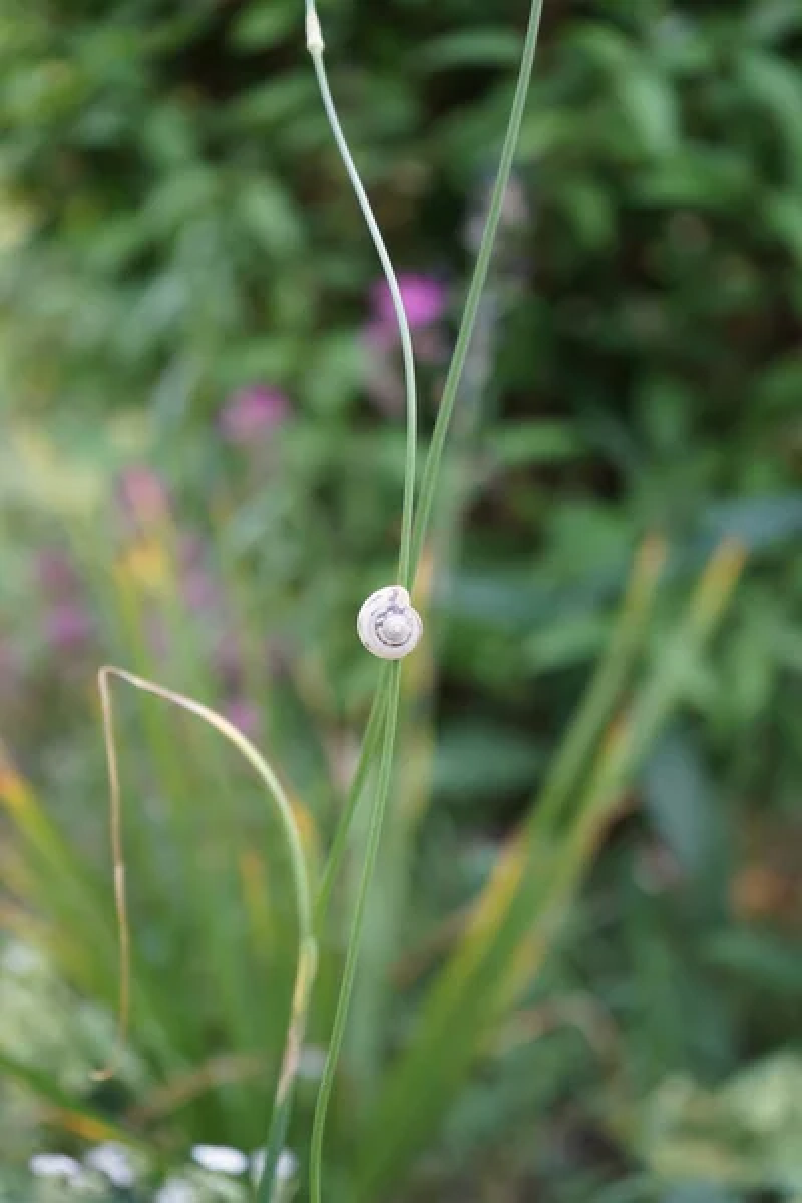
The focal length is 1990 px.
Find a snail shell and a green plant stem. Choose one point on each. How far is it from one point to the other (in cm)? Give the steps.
Snail shell: at (389, 624), depth ≈ 38.4 cm
Green plant stem: at (357, 929), depth ≈ 42.0 cm
Gap across the image ≈ 6.5 cm
Depth gap = 42.0 - 38.4 = 3.6 cm
Straight-line distance = √(gap across the image² + depth gap²) = √(6.5² + 3.6²) = 7.4 cm
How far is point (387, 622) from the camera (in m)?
0.38
